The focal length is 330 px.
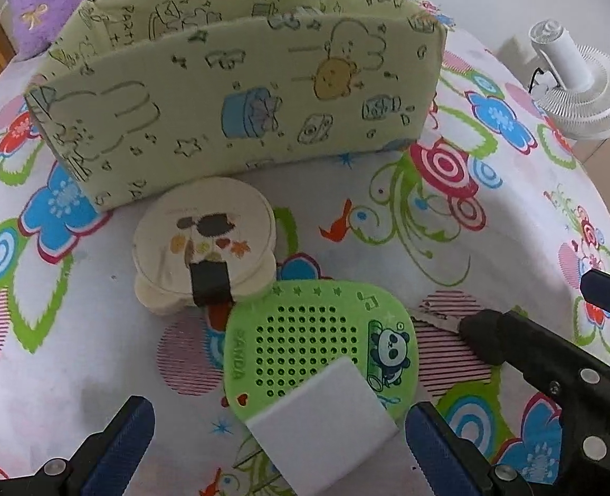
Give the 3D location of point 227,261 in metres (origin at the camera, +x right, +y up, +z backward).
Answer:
(-0.035, -0.006, -0.145)

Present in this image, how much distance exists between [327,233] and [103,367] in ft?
0.447

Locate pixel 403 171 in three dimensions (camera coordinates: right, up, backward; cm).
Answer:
(6.4, 5.1, -20.3)

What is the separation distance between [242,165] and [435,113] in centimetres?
17.1

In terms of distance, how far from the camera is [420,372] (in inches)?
5.72

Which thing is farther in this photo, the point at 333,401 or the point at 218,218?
the point at 218,218

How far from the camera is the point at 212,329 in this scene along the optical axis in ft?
0.475

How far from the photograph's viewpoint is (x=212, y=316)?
148 millimetres

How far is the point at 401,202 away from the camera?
0.190 m

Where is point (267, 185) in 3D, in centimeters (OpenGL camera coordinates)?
(-2.1, 3.6, -18.5)

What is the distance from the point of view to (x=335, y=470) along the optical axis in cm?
9.4

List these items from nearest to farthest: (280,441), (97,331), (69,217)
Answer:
(280,441)
(97,331)
(69,217)

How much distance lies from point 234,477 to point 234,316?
7.5 centimetres

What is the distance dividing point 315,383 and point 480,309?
113 millimetres

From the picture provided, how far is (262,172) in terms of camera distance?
0.189m

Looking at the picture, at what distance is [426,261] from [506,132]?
188 millimetres

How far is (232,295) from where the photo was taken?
137 millimetres

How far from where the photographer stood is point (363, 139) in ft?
0.604

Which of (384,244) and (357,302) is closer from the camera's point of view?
(357,302)

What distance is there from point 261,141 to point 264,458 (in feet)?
0.506

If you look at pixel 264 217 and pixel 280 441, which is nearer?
pixel 280 441

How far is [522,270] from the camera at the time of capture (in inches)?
7.14

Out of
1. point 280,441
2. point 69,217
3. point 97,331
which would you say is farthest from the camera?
point 69,217
